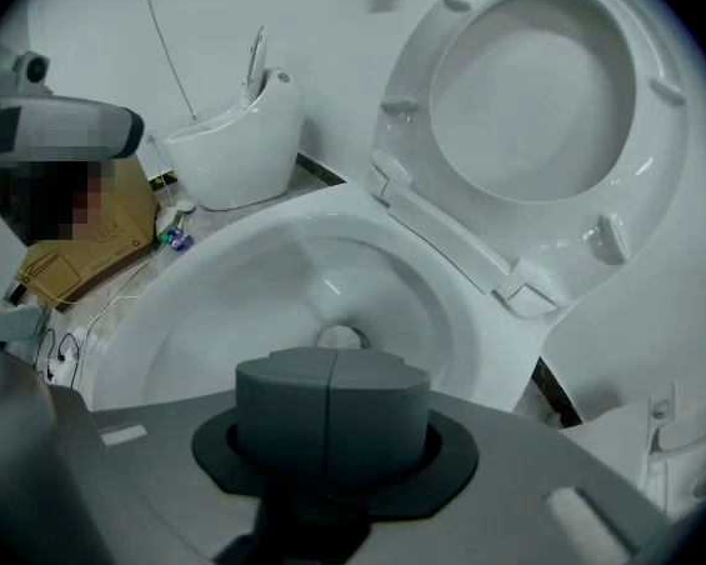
Tell me how far into the scene pixel (216, 279) sits, measured from the camera.
(A) 70.9cm
(B) 18.7cm
(C) 9.6cm
(D) 36.4cm
-> B
Tell me how far into the scene pixel (250, 243) sits, measured from the camera.
(A) 44.1cm
(B) 199.6cm
(C) 20.8cm
(D) 93.9cm
-> C
Tell me how far into the scene pixel (464, 289) sits, measured from the camera.
(A) 12.4cm
(B) 20.9cm
(C) 35.1cm
(D) 7.4cm
-> B
Tell me how far into the scene pixel (280, 131) sits, measured from the camera.
(A) 116.5cm
(B) 64.2cm
-> B
Tell me how far into the scene pixel (329, 254) sits, measured from the camera.
(A) 15.4cm
(B) 29.3cm
-> B
Tell me how far into the scene pixel (180, 168) sits, measured from the camera.
(A) 35.1cm
(B) 54.8cm
-> B
